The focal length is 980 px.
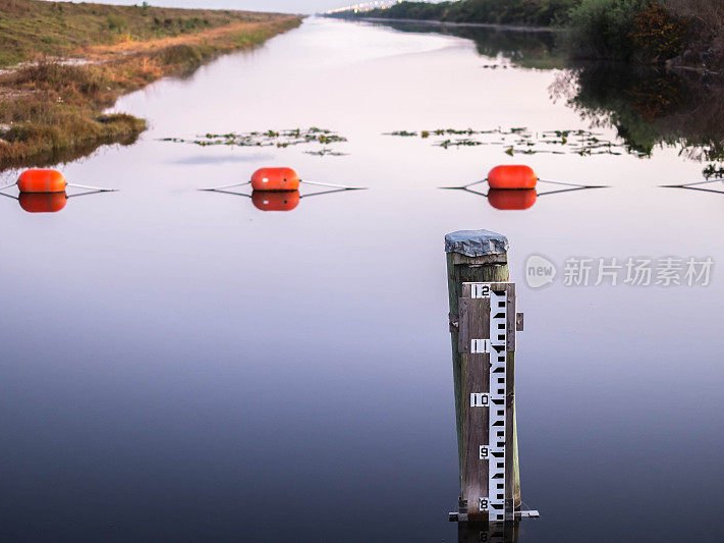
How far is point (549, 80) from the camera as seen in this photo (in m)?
42.7

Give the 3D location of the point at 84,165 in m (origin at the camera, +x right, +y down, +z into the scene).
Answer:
(-6.26, -2.39, 21.94)

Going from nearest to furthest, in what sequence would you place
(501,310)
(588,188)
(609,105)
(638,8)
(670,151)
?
(501,310)
(588,188)
(670,151)
(609,105)
(638,8)

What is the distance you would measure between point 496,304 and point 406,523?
182 centimetres

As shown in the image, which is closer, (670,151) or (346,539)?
(346,539)

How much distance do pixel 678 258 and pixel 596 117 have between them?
1670 cm

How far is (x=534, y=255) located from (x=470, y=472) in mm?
7449

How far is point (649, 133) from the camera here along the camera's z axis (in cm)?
2476

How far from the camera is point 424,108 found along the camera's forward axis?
1308 inches

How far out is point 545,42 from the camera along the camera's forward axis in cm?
7439

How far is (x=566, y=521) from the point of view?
650 centimetres

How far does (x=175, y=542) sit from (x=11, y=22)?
61474mm

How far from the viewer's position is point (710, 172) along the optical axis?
18.7 meters

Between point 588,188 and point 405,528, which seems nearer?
point 405,528

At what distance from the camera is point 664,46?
149ft

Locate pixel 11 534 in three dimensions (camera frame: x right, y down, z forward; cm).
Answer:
(-231, 173, 640)

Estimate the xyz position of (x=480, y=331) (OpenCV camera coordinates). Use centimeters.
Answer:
(67, 34, 558)

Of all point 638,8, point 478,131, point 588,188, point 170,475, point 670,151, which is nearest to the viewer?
point 170,475

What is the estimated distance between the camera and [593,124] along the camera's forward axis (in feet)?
88.9

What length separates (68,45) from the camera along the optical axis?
206ft

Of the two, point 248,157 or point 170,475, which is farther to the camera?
point 248,157

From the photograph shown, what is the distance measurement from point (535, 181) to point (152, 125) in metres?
16.2

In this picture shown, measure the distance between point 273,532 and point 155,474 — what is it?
1210 millimetres
